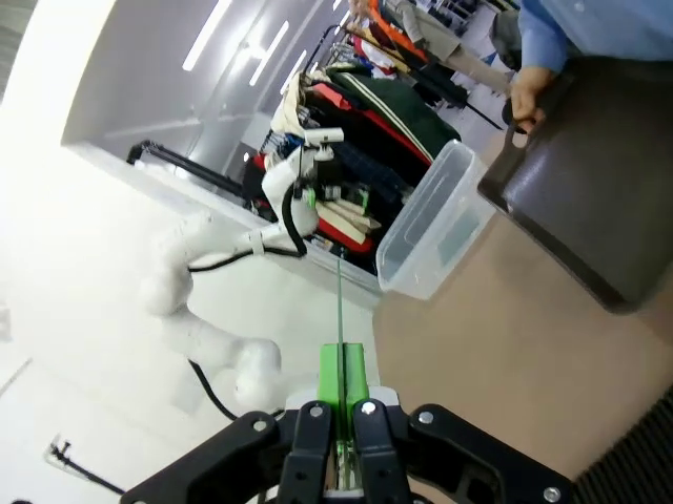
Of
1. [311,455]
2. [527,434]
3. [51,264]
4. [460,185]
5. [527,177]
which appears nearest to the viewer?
[311,455]

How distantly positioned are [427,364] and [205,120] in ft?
14.337

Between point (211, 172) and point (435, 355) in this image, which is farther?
point (211, 172)

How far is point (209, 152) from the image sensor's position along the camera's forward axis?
16.463 feet

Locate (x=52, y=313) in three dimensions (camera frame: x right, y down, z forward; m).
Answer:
(-2.023, 0.386, 2.139)

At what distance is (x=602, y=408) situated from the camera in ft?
0.938

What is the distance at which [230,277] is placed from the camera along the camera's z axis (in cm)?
195.3

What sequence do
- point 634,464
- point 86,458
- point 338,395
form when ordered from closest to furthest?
1. point 338,395
2. point 634,464
3. point 86,458

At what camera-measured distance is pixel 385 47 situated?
3.138 m

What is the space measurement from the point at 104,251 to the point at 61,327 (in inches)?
33.60

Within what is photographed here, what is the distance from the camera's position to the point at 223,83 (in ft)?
13.288

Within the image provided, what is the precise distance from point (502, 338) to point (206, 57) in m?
3.684

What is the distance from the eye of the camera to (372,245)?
84.98 inches

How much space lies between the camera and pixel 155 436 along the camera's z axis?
2643 millimetres

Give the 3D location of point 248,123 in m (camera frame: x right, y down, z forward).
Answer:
(-1.579, -2.435, 6.376)

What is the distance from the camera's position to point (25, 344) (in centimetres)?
230.9

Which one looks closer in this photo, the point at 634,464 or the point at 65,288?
the point at 634,464

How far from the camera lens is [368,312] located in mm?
2043

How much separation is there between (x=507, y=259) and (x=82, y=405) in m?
3.247

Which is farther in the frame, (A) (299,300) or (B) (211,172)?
(B) (211,172)

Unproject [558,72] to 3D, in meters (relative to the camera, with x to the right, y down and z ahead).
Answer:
(0.358, -0.301, 0.485)

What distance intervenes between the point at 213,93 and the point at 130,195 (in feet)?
8.903

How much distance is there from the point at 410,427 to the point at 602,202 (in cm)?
43.4
